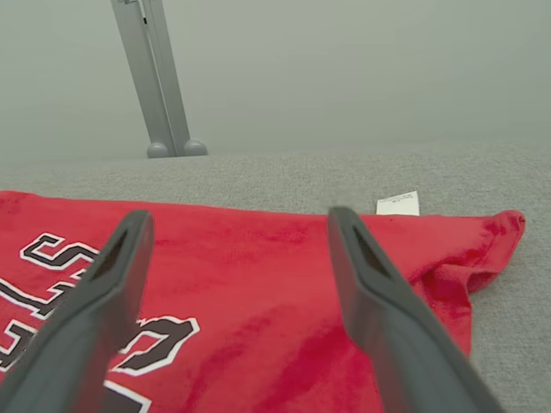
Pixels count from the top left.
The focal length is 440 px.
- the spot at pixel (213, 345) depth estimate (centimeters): 21
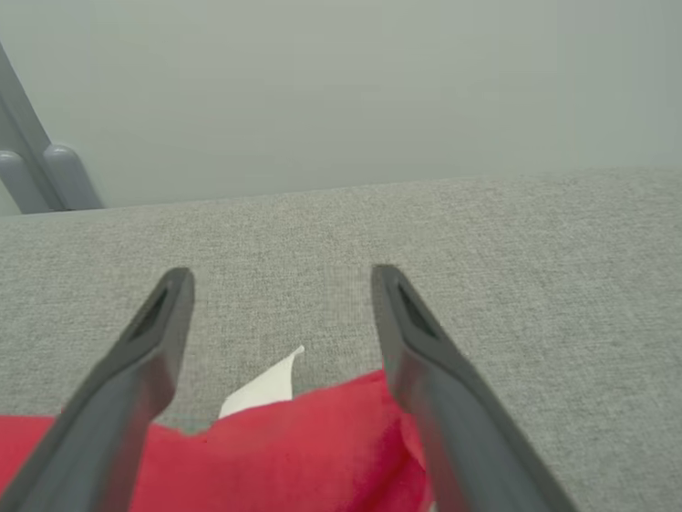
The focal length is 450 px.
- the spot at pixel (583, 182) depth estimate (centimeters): 29
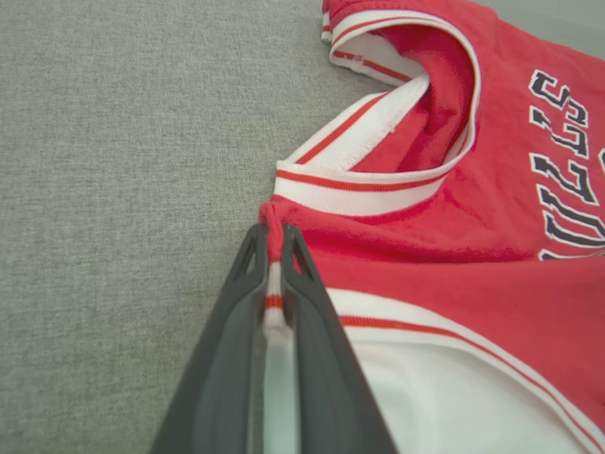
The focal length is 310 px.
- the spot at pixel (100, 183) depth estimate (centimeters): 12
